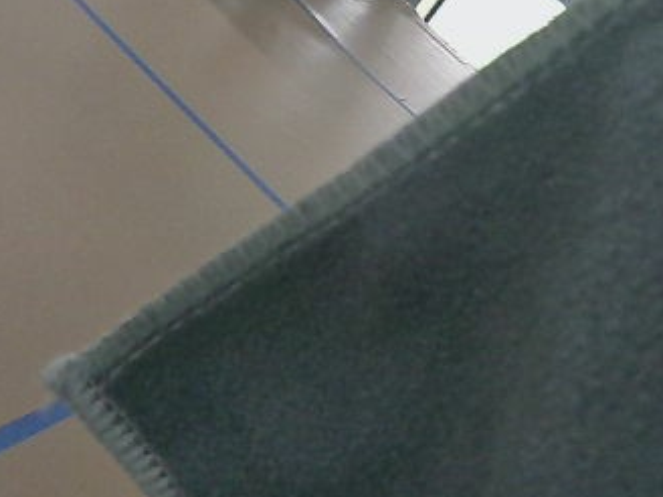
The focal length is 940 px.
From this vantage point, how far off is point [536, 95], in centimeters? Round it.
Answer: 13 cm
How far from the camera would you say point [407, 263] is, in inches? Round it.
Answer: 5 in
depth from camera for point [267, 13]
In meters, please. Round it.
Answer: 1.04 m
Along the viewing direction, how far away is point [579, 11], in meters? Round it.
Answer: 0.12 m
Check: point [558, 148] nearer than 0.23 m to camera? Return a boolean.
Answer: true
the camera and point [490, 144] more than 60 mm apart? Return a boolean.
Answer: true
